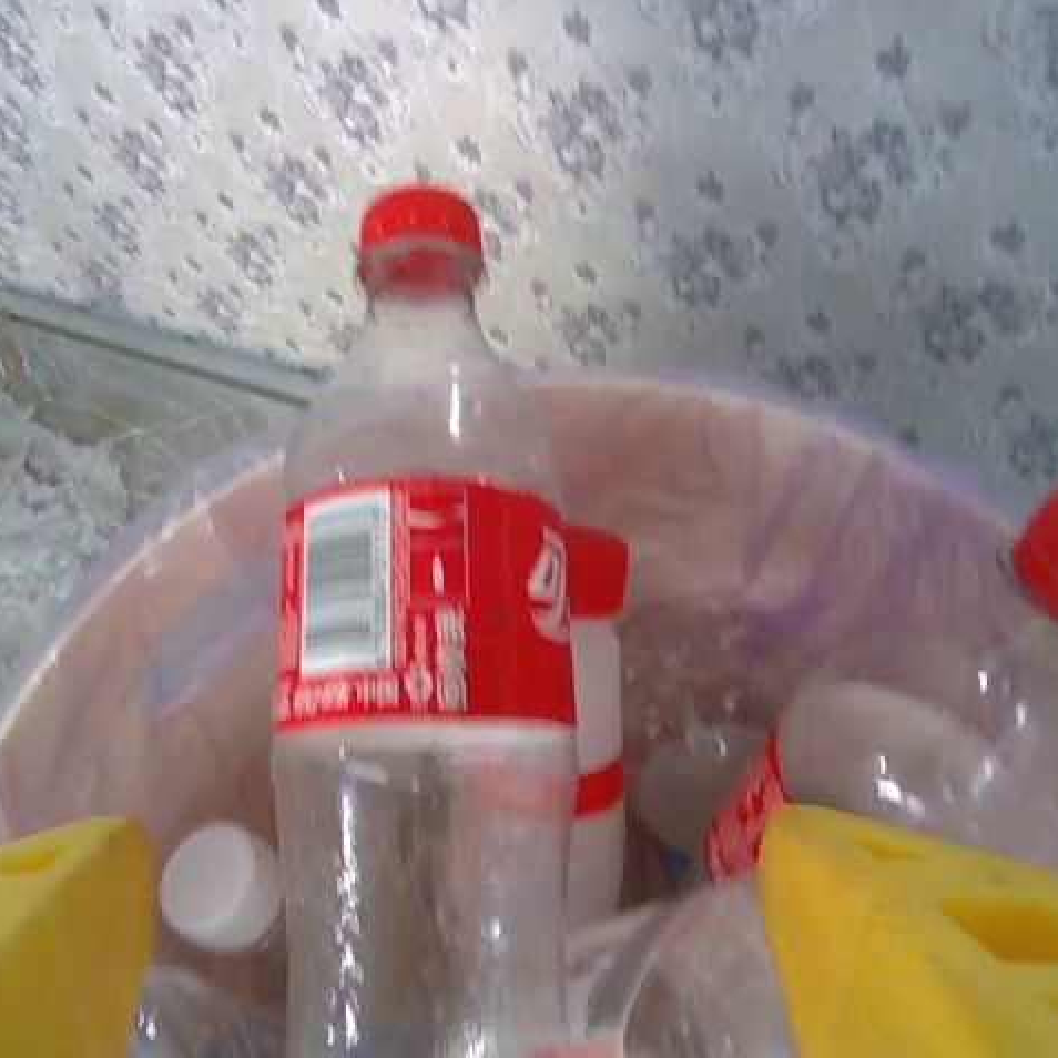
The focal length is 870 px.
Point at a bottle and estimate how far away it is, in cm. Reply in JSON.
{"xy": [424, 708], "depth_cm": 15.1}
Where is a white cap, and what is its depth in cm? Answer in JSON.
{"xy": [220, 890], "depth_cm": 23.6}
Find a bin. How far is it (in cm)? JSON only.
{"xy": [788, 524], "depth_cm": 22.9}
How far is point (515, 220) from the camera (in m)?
0.436
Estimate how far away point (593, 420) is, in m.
0.227
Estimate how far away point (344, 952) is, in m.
0.150
